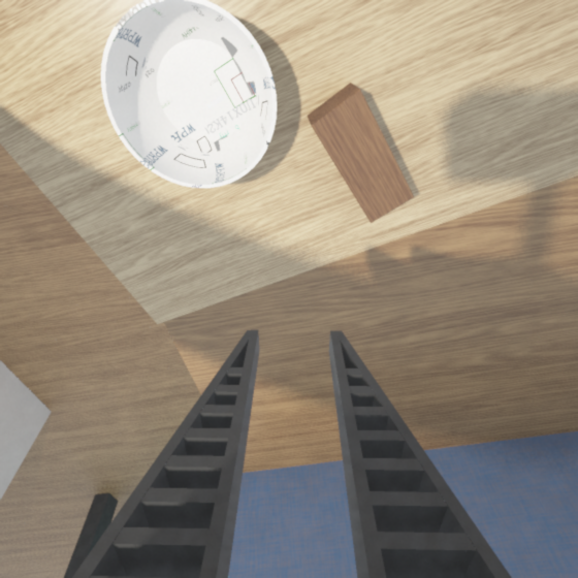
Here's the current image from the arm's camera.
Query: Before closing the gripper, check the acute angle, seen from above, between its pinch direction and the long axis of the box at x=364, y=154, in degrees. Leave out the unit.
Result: 55
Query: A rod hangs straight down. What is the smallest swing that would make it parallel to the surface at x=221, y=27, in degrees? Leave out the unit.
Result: 30
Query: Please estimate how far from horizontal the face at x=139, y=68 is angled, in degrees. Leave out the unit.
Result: 55
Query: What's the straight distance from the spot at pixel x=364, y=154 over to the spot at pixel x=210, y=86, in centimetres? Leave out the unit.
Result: 14
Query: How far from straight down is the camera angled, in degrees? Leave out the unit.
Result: 37
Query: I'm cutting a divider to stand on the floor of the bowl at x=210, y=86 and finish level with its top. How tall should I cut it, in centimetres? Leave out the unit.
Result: 5
